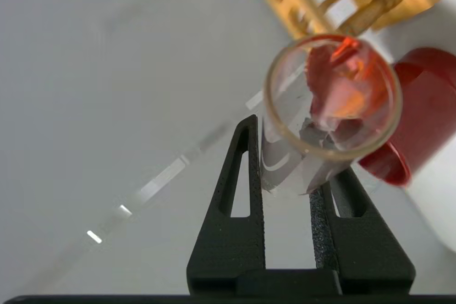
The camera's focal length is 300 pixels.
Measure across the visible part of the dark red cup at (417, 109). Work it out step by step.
Real size ≈ 11.3 cm
Edge pixels: (372, 174), (455, 56)
Size in pixels = √((455 - 372)² + (174 - 56)²) = 144 px
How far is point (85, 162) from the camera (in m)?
0.363
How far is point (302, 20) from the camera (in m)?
0.193
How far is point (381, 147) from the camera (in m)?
0.265
